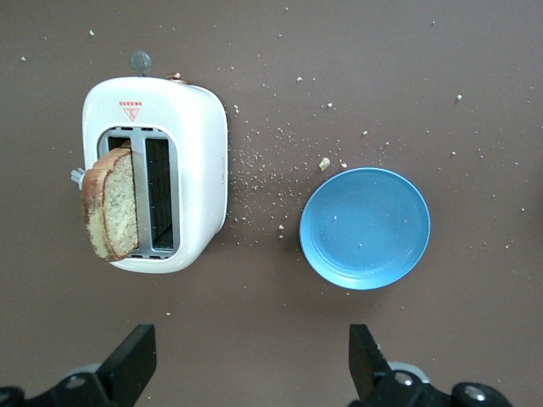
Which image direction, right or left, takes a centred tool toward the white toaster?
left

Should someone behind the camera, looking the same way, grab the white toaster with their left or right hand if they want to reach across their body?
right

